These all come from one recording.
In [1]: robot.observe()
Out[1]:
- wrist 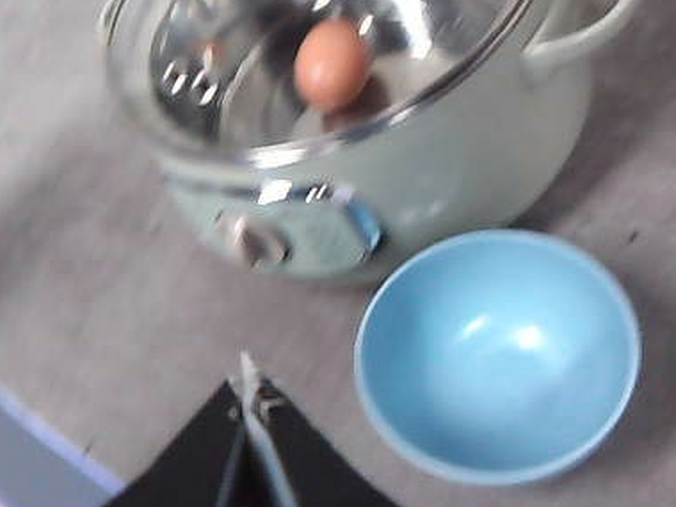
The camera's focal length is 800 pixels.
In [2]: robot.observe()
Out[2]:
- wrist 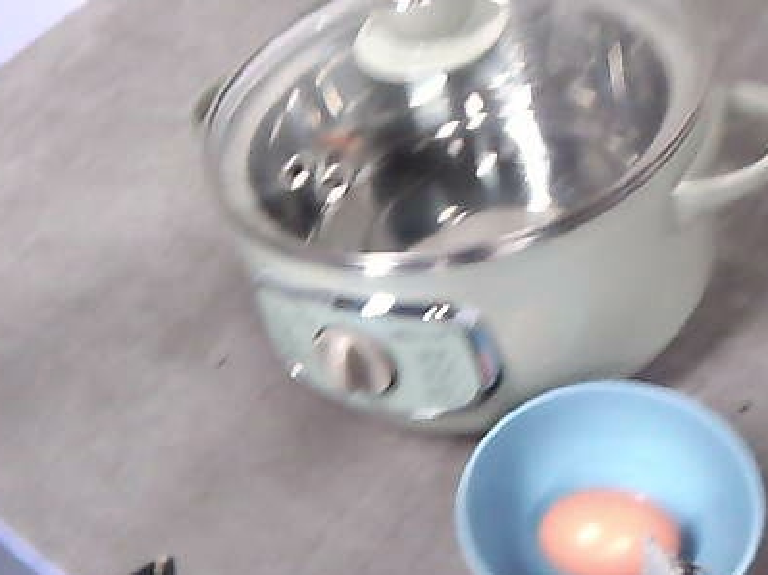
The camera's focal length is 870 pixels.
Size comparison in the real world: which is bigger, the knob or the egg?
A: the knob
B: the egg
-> B: the egg
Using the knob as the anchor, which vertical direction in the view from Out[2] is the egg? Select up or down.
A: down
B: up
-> A: down
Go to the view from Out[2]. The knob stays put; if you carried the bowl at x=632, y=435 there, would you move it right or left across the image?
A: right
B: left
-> B: left
